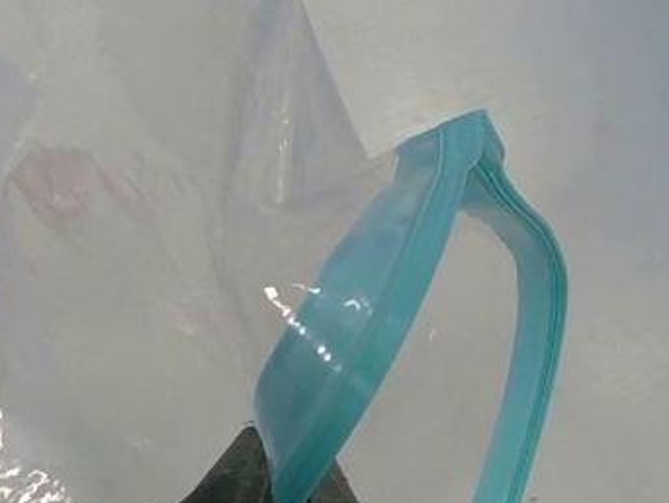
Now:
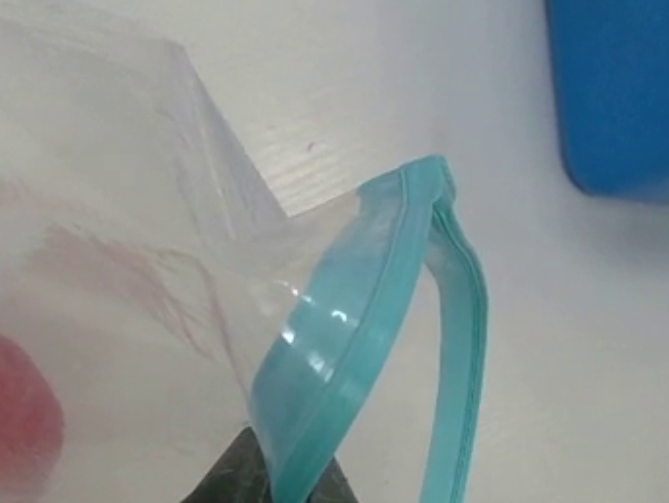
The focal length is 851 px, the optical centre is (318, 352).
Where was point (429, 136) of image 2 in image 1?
[588, 125]
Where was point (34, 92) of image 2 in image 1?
[175, 84]
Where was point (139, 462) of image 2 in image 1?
hidden
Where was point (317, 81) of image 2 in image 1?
[469, 65]
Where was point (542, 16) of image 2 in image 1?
out of view
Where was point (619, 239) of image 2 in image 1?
out of view
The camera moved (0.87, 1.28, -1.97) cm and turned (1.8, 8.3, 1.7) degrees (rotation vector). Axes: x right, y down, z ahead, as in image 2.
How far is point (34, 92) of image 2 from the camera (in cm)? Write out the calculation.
Match in image 1: (175, 84)
Lens distortion: small
Corrected for the turn = (175, 84) rotated by (-1.8, -8.3, -1.7) degrees = (38, 110)
Shift in y = 110 - 92 = 18 px
Pixels from centre = 110 - 352 = -242 px
Depth = (focal length * move down - pixels from centre * move ahead) / shift = (851 * 1.28 - (-242) * (-1.97)) / 18 = (1089.28 - 476.74) / 18 = 612.54 / 18 = 34.0 cm
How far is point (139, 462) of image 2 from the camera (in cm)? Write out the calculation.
Match in image 1: hidden, so can't triangulate
Depth ~ 33.6 cm
